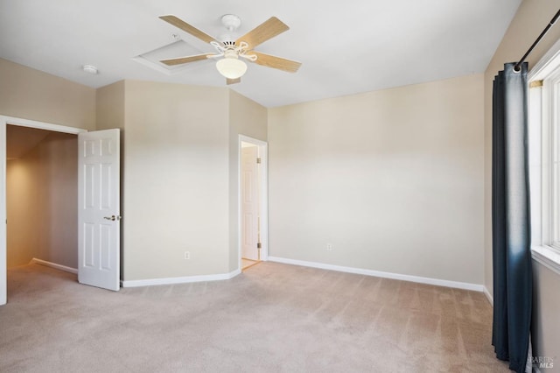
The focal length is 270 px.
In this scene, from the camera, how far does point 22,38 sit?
8.64ft

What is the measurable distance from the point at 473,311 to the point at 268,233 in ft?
10.1

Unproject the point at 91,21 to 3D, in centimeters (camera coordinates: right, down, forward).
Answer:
(-163, -143, 237)

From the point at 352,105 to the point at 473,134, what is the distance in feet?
5.37

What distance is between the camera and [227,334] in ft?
7.98

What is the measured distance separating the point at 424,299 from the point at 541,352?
56.5 inches

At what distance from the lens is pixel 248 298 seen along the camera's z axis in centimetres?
326

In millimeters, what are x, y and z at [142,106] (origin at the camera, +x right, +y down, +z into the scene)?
(-1856, -1078, 3686)

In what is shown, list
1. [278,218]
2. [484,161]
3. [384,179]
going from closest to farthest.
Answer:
[484,161]
[384,179]
[278,218]

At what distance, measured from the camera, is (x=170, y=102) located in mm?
3760

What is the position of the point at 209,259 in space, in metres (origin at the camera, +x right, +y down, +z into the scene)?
(-1.00, 1.03, 3.87)

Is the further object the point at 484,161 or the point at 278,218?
the point at 278,218

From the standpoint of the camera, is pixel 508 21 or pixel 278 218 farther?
pixel 278 218

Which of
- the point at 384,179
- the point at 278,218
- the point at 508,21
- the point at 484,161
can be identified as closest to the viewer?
the point at 508,21

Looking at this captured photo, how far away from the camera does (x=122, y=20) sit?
234 cm

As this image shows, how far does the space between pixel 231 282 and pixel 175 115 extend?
244cm

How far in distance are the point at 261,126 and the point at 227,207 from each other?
64.5 inches

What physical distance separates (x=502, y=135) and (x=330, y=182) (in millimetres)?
2510

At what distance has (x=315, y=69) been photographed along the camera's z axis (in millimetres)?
3307

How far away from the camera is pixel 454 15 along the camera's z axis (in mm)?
2236

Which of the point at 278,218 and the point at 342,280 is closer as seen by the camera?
the point at 342,280

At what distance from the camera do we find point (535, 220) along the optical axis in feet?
6.50

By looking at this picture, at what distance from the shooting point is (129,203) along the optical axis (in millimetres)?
3637
